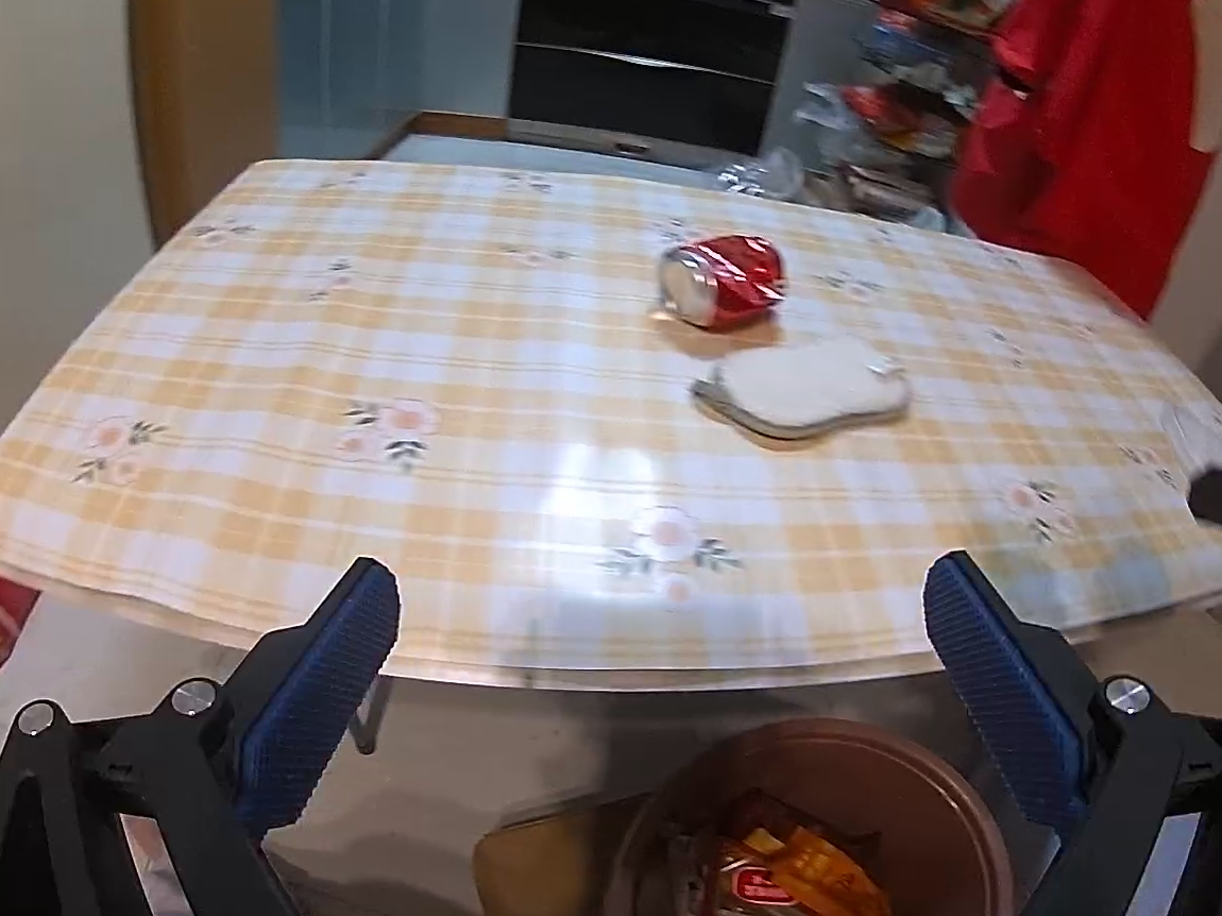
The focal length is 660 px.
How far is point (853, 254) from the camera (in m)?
0.693
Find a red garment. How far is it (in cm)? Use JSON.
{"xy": [1098, 113], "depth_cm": 71.3}
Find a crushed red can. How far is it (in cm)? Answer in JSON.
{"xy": [726, 294], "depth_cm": 48.7}
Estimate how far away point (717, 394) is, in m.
0.440
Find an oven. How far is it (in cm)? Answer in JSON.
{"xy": [651, 38], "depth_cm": 197.5}
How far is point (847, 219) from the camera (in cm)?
78.1
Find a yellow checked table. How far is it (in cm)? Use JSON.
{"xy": [340, 345], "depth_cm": 42.6}
